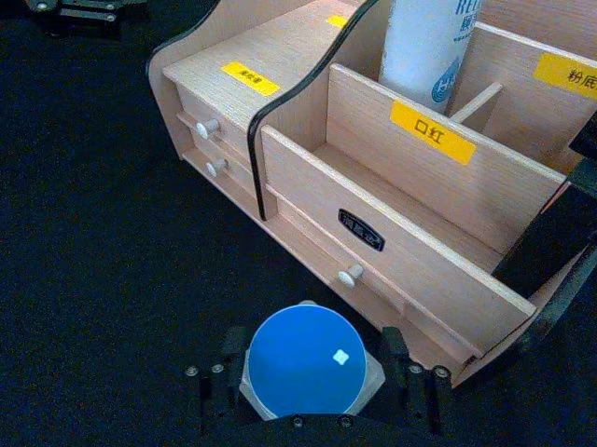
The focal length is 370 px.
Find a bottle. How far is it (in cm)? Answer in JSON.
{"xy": [430, 32], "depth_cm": 18.0}
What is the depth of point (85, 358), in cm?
22.3
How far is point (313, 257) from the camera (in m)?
0.25
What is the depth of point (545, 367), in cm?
21.1
